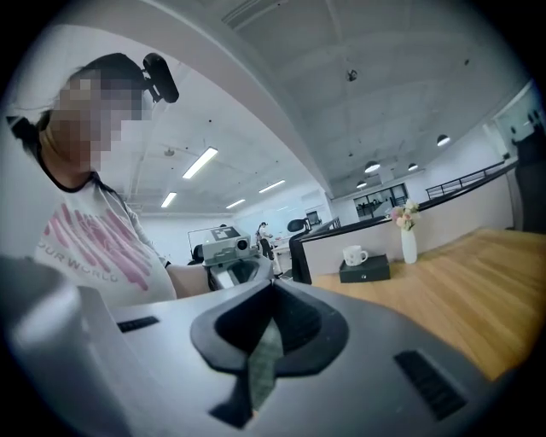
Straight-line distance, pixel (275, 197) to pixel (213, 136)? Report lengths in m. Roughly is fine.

It's about 3.85 m.

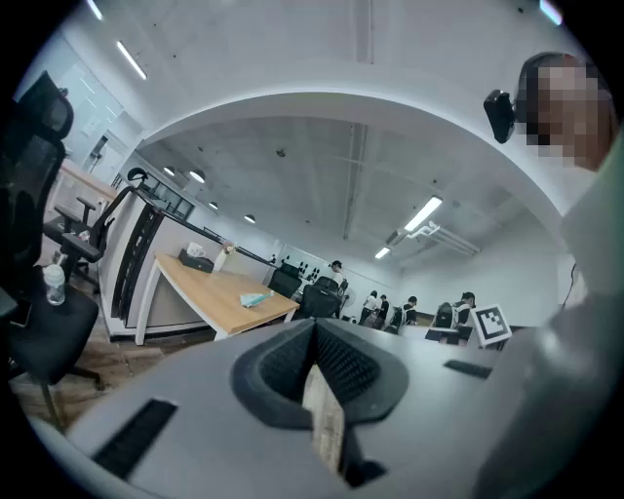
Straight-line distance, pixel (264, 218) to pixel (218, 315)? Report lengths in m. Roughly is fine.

It's about 6.17 m.

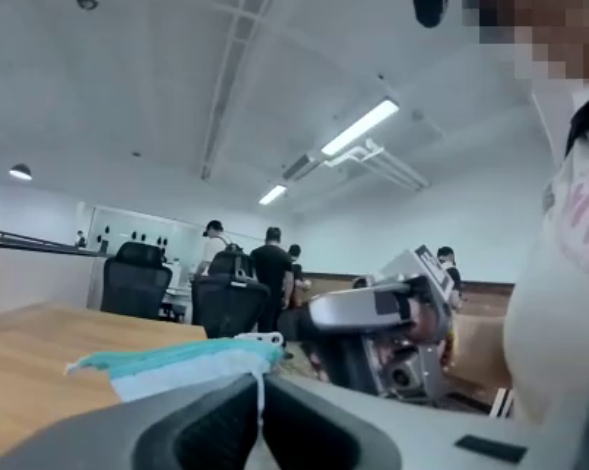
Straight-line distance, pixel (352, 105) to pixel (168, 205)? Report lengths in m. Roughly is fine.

It's about 4.30 m.

